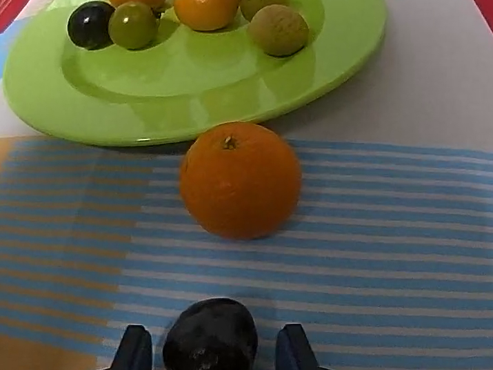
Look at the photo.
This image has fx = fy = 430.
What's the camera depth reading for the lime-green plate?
~196 millimetres.
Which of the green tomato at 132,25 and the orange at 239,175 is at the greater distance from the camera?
The green tomato.
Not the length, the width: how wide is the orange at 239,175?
~40 millimetres.
